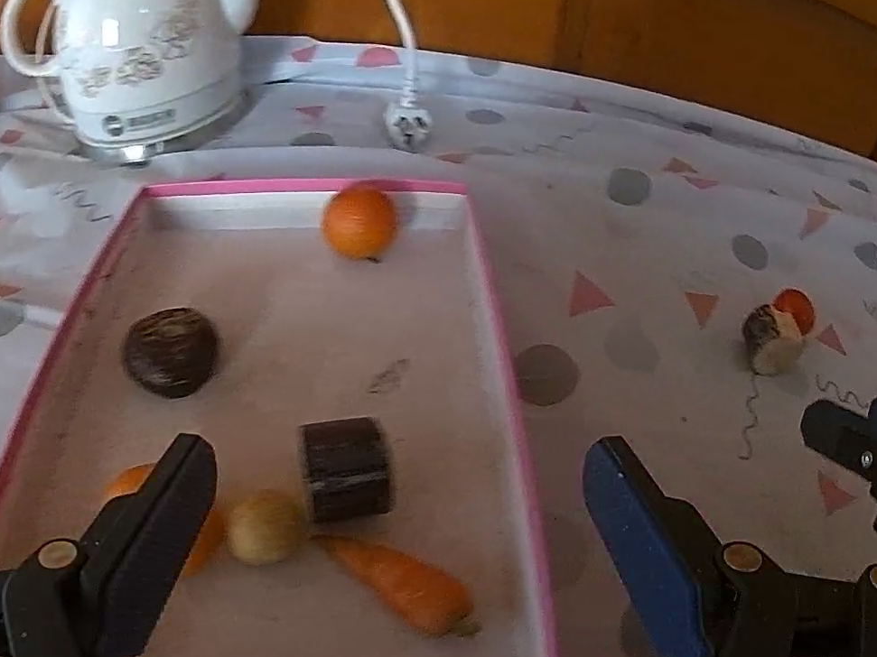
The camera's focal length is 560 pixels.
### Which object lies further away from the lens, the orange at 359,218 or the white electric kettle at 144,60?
The white electric kettle is further away.

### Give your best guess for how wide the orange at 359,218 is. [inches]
About 1.4 in.

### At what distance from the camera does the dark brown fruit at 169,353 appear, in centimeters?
I'd say 21.2 cm.

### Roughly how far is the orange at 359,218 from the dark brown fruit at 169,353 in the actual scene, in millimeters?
114 mm

